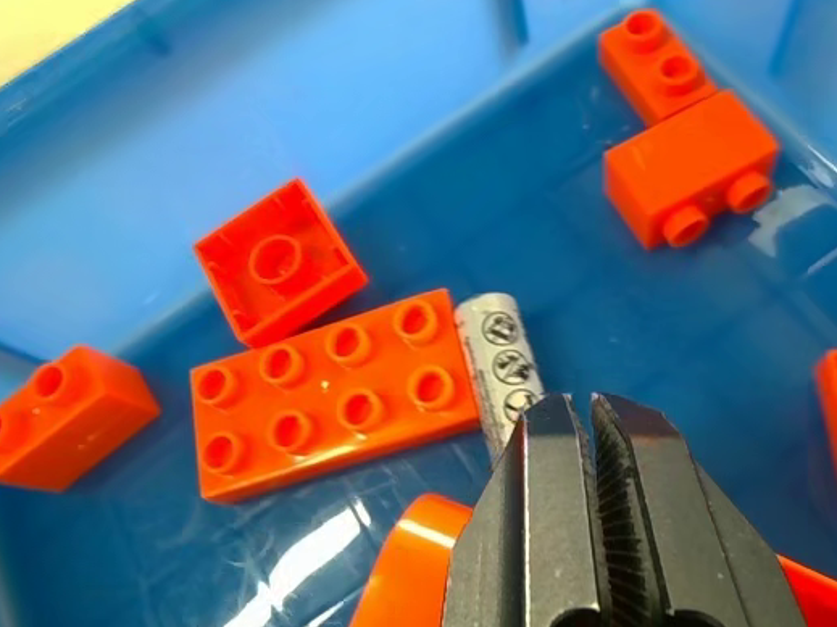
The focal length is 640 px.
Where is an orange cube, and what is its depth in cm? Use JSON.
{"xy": [703, 160], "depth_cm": 13.6}
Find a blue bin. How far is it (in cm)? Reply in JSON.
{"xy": [160, 622], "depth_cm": 13.8}
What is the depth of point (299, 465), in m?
0.133
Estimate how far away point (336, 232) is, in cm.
14.5
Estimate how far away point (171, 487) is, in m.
0.146
